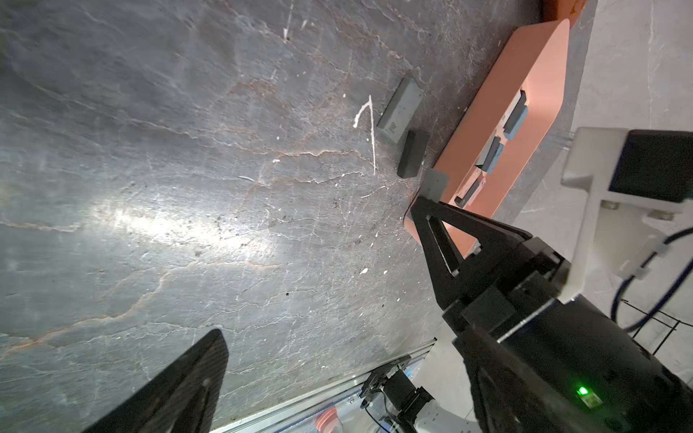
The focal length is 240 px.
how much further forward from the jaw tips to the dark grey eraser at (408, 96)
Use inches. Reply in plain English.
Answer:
Counting only the direction the gripper points, the dark grey eraser at (408, 96) is ahead of the jaw tips by 6.0 in.
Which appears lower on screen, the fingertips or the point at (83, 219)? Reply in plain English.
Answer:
In the photo, the fingertips appear lower than the point at (83, 219).
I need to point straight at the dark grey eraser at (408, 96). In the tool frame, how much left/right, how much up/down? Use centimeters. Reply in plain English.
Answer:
In the gripper's own frame, pointing the fingers straight at the dark grey eraser at (408, 96) calls for a shift of 5.1 cm right and 7.4 cm up.
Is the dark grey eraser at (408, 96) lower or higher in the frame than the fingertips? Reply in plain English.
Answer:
The dark grey eraser at (408, 96) is higher in the frame.
